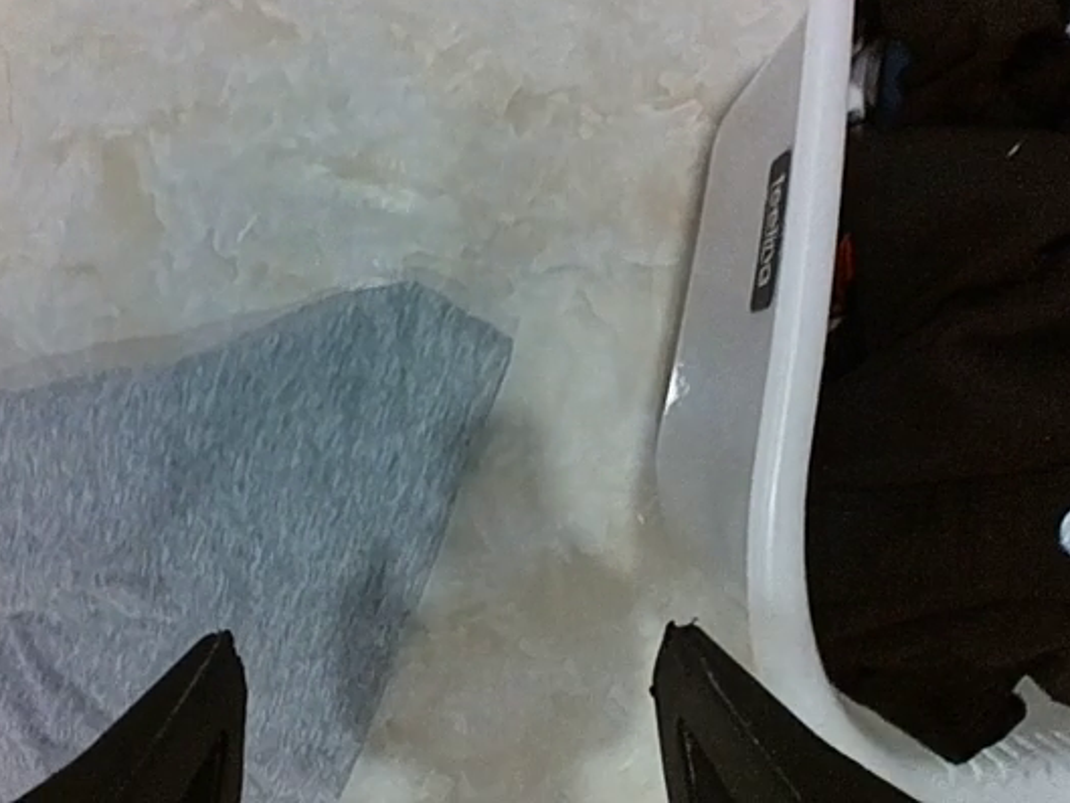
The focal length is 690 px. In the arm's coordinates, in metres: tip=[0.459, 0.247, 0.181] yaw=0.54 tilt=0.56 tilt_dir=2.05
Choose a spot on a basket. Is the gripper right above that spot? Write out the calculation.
Basket: pixel (731, 379)
Spot straight below the gripper: (431, 506)
Gap right in the image ≈ 0.084 m
Gap up in the image ≈ 0.044 m
Image right, in the arm's axes = (cos(yaw), sin(yaw)) = (cos(0.54), sin(0.54)) = (0.858, 0.514)
Image up, in the arm's axes = (-sin(yaw), cos(yaw)) = (-0.514, 0.858)
Move = gap right × image right + gap up × image up = 0.084 × (0.858, 0.514) + 0.044 × (-0.514, 0.858) = (0.049, 0.081) m
New position = tip + move = (0.459, 0.247) + (0.049, 0.081) = (0.508, 0.328) m
Distance to move = √(0.049² + 0.081²) = 0.095 m
Lined up (within 0.02 m)? 0.095 ≥ 0.02, so no
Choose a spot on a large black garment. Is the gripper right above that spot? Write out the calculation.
Large black garment: pixel (955, 359)
Spot straight below the gripper: (431, 506)
Gap right in the image ≈ 0.115 m
Gap up in the image ≈ 0.044 m
Image right, in the arm's axes = (cos(yaw), sin(yaw)) = (cos(0.54), sin(0.54)) = (0.858, 0.514)
Image up, in the arm's axes = (-sin(yaw), cos(yaw)) = (-0.514, 0.858)
Move = gap right × image right + gap up × image up = 0.115 × (0.858, 0.514) + 0.044 × (-0.514, 0.858) = (0.076, 0.097) m
New position = tip + move = (0.459, 0.247) + (0.076, 0.097) = (0.535, 0.344) m
Distance to move = √(0.076² + 0.097²) = 0.123 m
Lined up (within 0.02 m)? 0.123 ≥ 0.02, so no
